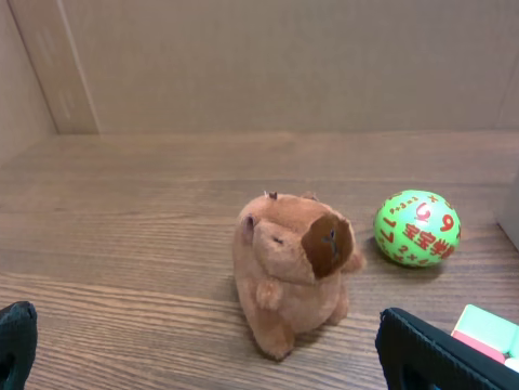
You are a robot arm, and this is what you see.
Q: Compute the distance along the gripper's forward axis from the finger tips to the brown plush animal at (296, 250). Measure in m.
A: 0.104 m
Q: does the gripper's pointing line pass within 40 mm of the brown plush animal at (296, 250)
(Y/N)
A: N
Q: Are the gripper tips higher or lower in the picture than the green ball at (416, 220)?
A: lower
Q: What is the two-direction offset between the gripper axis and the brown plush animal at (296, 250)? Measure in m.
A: right 0.053 m, down 0.050 m
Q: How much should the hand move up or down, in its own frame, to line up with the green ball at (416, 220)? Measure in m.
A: down 0.067 m
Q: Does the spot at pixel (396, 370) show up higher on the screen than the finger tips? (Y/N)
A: N
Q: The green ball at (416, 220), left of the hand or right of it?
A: right
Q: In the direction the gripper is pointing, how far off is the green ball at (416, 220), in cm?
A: 17.1 cm
